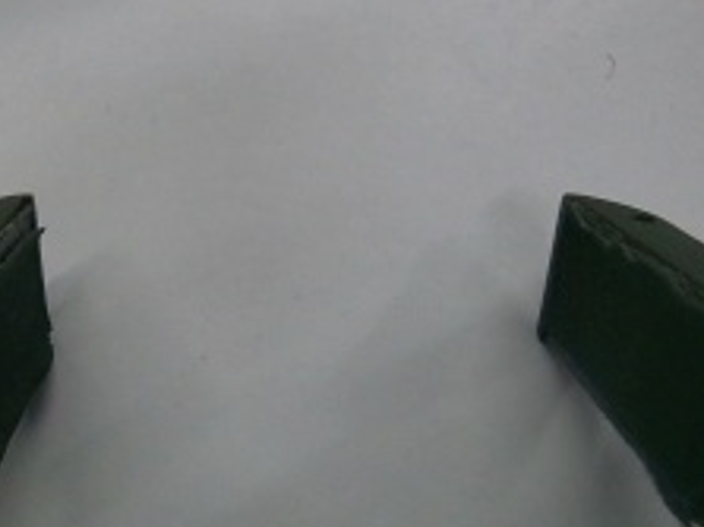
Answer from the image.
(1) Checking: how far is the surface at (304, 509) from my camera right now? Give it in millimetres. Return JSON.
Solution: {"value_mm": 96}
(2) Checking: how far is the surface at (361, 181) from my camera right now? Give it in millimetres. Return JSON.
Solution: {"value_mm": 119}
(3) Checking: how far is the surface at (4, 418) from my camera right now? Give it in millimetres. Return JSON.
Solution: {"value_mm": 74}
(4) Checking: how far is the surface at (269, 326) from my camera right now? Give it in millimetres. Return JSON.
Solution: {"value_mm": 106}
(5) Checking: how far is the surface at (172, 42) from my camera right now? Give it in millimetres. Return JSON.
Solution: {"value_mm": 127}
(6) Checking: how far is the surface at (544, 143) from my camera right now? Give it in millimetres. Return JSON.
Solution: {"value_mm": 127}
